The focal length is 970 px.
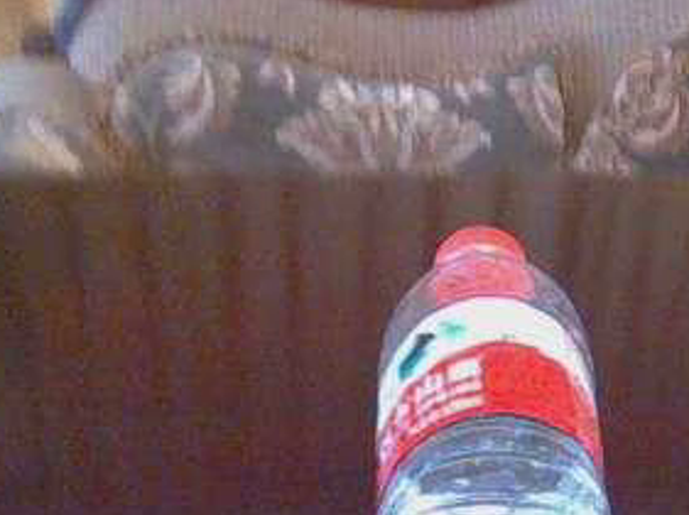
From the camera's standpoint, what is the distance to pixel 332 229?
464 mm

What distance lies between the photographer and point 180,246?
448mm

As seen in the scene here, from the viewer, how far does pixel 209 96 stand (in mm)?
1372

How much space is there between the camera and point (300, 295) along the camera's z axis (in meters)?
0.41

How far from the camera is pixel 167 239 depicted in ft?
1.49

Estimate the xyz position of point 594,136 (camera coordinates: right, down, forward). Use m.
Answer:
(0.385, -0.185, 1.478)

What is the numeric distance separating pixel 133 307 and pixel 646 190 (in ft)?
0.89

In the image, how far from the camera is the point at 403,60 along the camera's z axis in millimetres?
1553

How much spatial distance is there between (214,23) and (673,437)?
1.30 m

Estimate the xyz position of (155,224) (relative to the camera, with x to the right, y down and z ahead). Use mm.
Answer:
(-87, -14, 467)

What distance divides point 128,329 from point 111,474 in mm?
88

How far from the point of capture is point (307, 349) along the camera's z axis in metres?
0.37

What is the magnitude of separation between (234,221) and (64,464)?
0.602 feet

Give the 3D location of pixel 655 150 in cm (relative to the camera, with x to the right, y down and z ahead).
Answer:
(46.1, -15.7, 141.2)

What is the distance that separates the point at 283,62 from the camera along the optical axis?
1436 mm

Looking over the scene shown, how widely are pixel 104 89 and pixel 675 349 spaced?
119.0 cm

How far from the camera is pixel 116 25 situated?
60.66 inches
